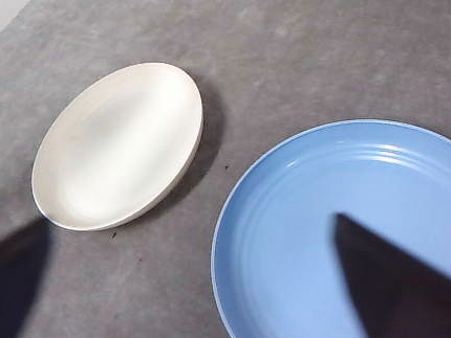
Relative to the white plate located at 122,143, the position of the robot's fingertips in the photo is lower.
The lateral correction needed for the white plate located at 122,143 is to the left.
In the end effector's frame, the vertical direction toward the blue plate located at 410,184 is down.
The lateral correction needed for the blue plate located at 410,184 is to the right.
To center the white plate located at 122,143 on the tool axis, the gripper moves 0.074 m to the left and 0.138 m down.
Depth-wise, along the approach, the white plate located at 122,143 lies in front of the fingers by 0.353 m.
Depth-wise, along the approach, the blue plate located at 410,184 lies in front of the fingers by 0.193 m.
